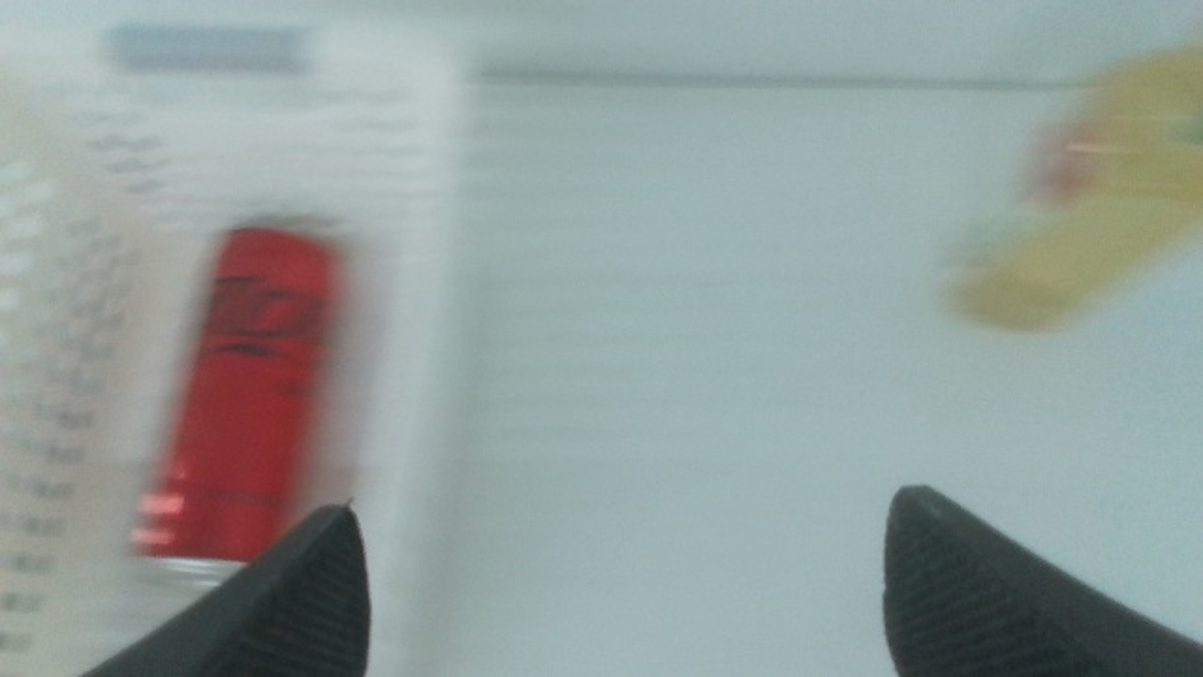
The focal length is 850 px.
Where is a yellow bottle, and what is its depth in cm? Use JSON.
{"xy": [1121, 185], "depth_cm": 30.7}
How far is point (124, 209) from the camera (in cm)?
37.4
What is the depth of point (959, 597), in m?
0.10
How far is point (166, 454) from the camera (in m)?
0.34
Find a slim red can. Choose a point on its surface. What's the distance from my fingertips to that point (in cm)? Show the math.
Where the fingertips would meet: at (629, 560), depth ≈ 11.9 cm
Slim red can: at (218, 501), depth ≈ 32.9 cm
Ahead = object depth - fingertip depth = 32.9 - 11.9 = 21.0 cm
Right of the fingertips ≈ -15.1 cm
Down from the fingertips ≈ 3.1 cm
Distance = √(ahead² + right² + down²) = √(21.0² + (-15.1)² + 3.1²) = 26.1 cm
